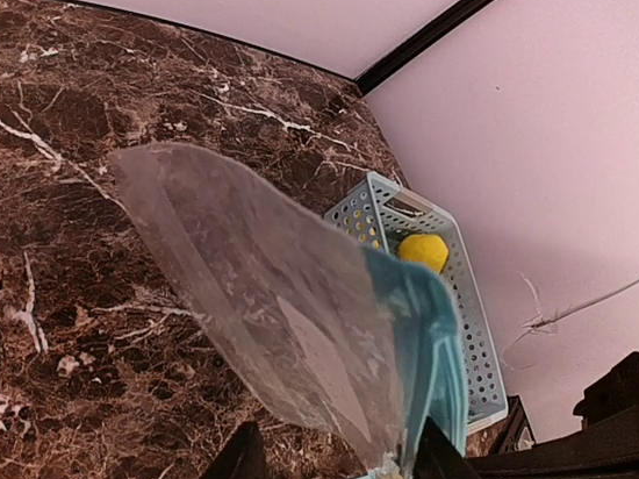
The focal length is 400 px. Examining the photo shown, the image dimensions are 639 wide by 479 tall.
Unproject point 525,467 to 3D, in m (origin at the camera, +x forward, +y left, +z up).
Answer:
(0.100, -0.065, -0.073)

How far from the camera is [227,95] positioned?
0.453 meters

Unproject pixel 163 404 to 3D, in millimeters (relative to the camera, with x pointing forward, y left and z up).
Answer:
(254, 112, -118)

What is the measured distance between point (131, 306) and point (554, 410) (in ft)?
2.490

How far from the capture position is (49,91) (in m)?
0.280

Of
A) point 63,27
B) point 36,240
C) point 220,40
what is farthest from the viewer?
point 220,40

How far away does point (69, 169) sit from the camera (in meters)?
0.273

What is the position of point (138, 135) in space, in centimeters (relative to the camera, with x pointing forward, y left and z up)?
(33.7, 16.9, 9.6)

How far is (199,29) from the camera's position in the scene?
497 millimetres

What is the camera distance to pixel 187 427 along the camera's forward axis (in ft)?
0.850

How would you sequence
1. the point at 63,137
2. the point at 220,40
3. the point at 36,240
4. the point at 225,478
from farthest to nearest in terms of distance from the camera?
the point at 220,40 → the point at 63,137 → the point at 36,240 → the point at 225,478

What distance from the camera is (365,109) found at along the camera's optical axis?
728 mm

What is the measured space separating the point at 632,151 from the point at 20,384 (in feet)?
2.697

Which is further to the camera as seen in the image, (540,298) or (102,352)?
(540,298)

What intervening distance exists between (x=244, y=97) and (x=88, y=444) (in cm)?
41.8

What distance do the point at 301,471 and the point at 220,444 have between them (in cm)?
8.3

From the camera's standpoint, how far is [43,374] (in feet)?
0.665

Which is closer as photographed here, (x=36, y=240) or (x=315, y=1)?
(x=36, y=240)

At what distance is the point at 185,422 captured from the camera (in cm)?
25.9

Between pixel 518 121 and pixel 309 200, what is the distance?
443 millimetres

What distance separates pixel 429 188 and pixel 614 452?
0.712m

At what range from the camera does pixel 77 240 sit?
0.259 m

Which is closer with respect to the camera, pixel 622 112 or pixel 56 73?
pixel 56 73
